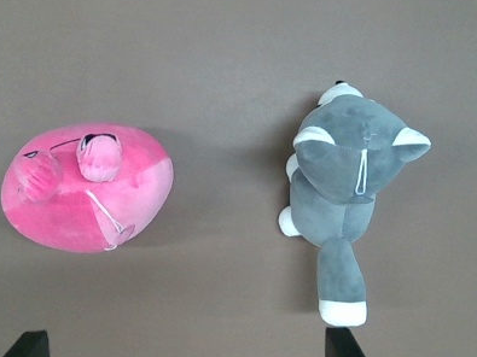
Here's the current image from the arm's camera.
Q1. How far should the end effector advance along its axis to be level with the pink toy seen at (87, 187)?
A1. about 29.4 cm

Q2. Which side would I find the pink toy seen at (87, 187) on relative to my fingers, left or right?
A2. left

